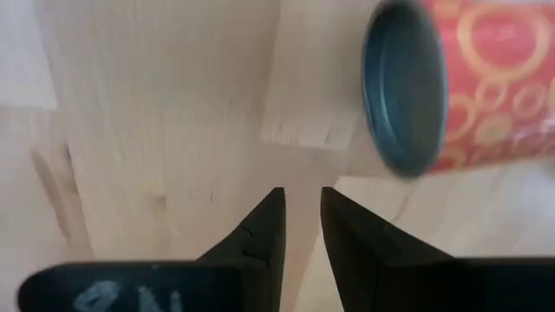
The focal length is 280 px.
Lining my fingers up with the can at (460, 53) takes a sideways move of thirty-four millimetres to the right.
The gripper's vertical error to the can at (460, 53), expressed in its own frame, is fifty-five millimetres up.
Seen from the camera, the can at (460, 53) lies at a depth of sixty-seven millimetres.
